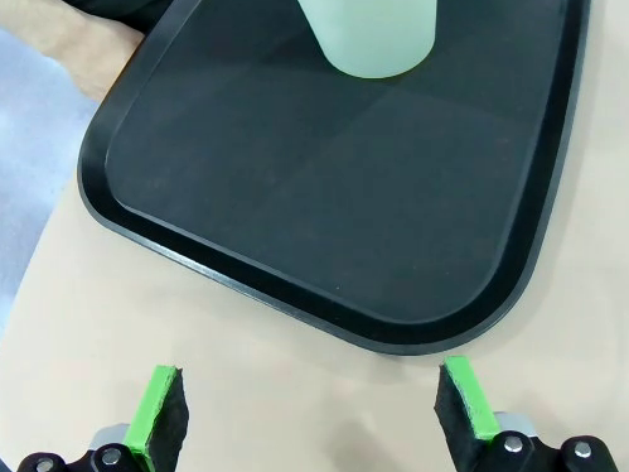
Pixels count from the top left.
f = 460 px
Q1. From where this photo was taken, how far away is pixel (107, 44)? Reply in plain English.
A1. Close to 0.379 m.

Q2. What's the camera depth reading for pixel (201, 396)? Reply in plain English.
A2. Around 0.207 m.

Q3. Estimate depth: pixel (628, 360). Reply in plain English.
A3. Maybe 0.164 m.

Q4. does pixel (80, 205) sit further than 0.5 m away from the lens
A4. No

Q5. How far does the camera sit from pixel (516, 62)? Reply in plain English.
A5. That's 0.217 m.

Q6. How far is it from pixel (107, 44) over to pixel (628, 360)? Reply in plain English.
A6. ~0.465 m

